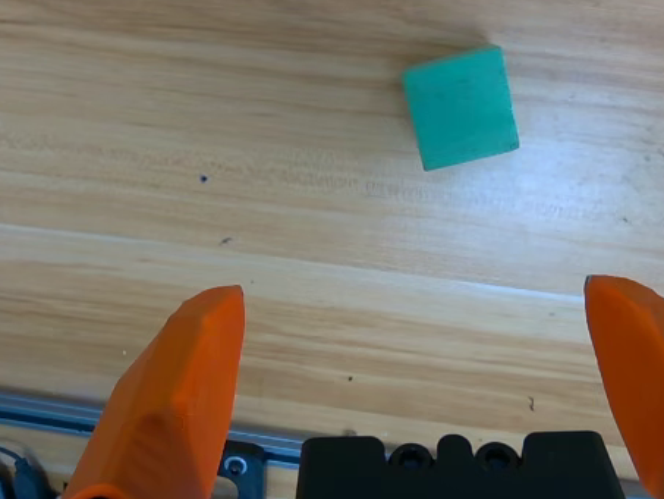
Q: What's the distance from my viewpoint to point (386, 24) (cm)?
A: 26.1
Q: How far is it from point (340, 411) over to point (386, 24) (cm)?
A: 21.5
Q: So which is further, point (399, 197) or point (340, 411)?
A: point (340, 411)
